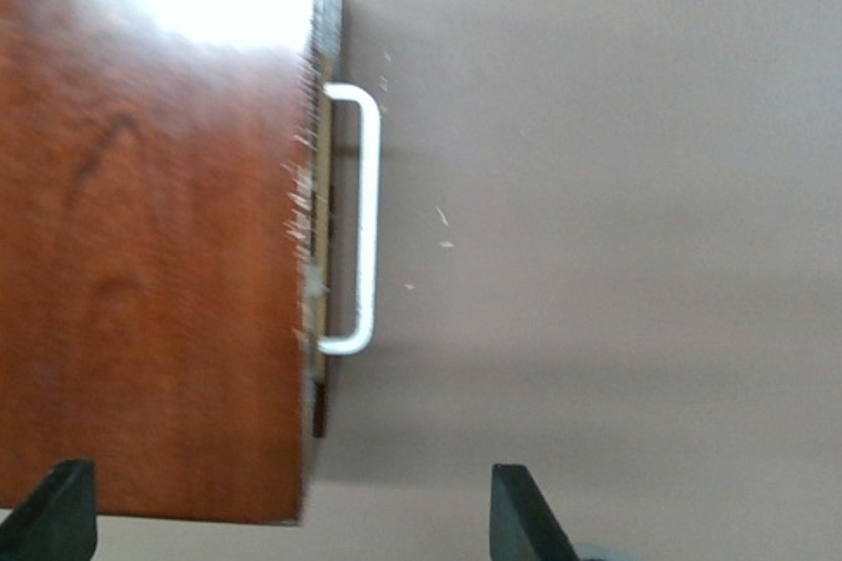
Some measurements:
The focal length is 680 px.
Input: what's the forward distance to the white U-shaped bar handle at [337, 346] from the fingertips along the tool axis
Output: approximately 25.9 cm
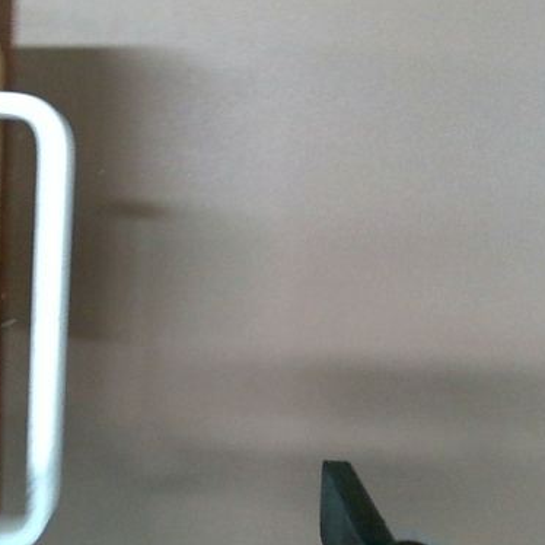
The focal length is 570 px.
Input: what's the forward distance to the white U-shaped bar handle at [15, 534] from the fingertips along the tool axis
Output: approximately 3.9 cm
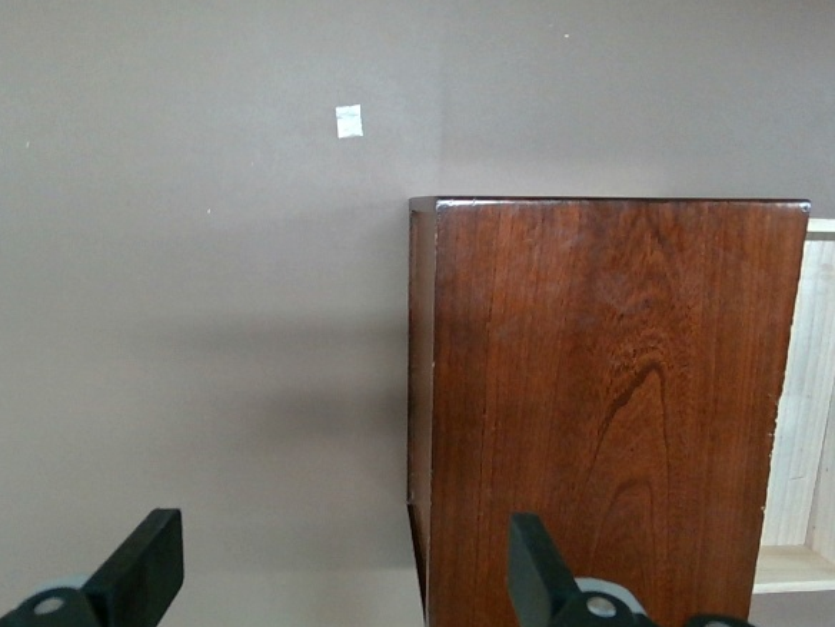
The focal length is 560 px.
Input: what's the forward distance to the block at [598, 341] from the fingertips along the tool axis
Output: approximately 22.0 cm
